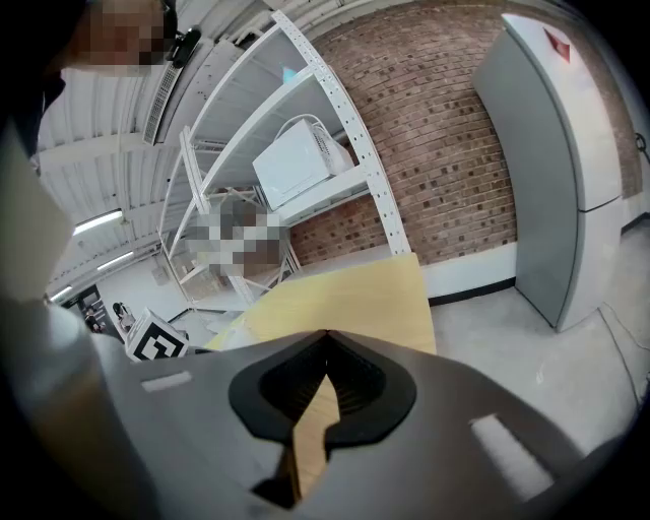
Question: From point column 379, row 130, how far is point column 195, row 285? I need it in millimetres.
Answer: 4158 mm

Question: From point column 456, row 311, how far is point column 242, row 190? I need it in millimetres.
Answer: 2037 mm

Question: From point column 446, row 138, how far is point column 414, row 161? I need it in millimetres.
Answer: 269 mm

